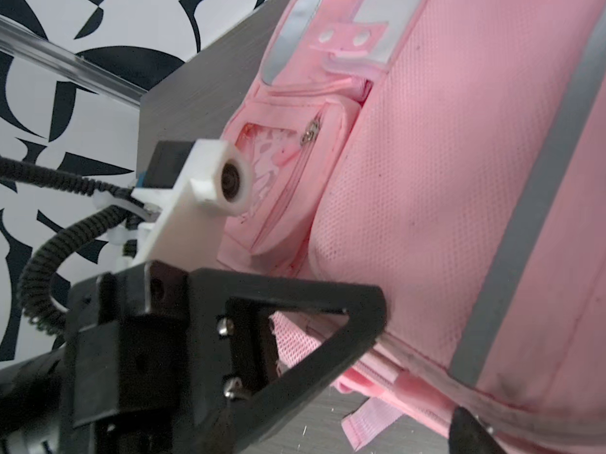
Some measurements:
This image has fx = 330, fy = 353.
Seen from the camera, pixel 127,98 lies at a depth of 72.9 cm.
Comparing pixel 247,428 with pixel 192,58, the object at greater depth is pixel 192,58.
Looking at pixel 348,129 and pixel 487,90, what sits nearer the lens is pixel 487,90.
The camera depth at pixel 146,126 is 69.5 cm.
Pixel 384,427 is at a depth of 26.9 cm.
